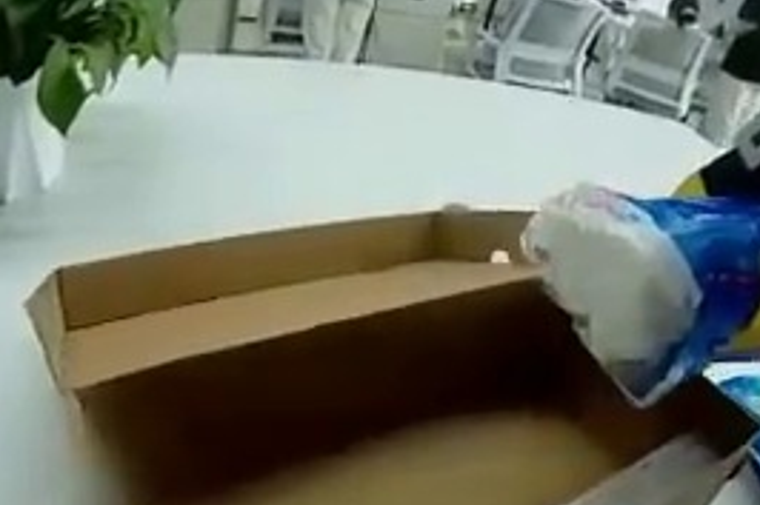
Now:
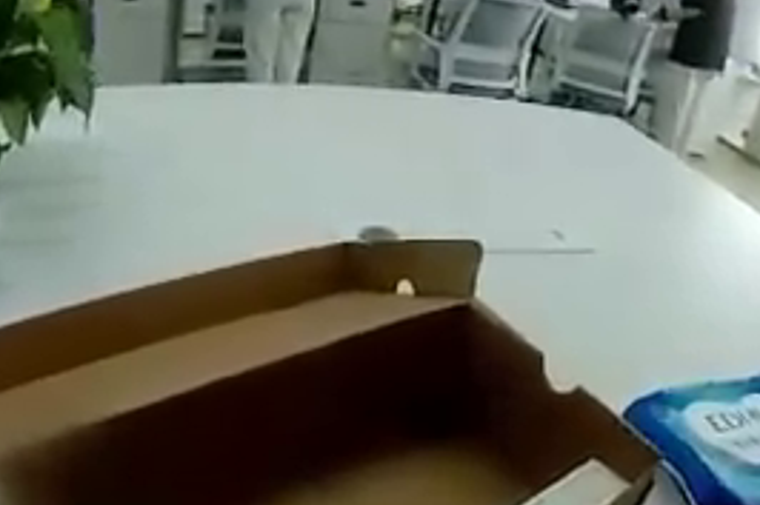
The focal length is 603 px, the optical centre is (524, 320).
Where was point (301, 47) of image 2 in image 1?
[359, 35]
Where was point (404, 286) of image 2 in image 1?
[499, 256]
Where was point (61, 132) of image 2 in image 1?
[134, 89]
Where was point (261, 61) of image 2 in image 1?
[318, 47]
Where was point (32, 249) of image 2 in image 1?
[104, 199]
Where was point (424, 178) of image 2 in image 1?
[499, 162]
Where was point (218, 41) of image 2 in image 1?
[276, 24]
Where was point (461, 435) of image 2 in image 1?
[551, 404]
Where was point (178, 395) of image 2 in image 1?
[288, 334]
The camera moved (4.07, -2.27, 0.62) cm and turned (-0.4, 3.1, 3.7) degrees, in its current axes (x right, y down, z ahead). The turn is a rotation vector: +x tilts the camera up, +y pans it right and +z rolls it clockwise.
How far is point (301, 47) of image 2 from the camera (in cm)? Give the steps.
Same point in image 1: (359, 35)
Lens distortion: too large to triangulate
Depth by eye ~ 248.0 cm
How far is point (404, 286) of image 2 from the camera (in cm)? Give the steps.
Same point in image 1: (499, 256)
Lens distortion: small
Corrected for the turn = (499, 256) rotated by (0.4, -3.1, -3.7) degrees = (462, 254)
Parallax in x = 462 - 404 = 58 px
Pixels from centre = 462 - 524 = -62 px
Depth = (focal length * move right - pixels from centre * move ahead) / parallax = (603 * 4.07 - (-62) * 0.62) / 58 = (2454.21 - (-38.44)) / 58 = 2492.65 / 58 = 43.0 cm
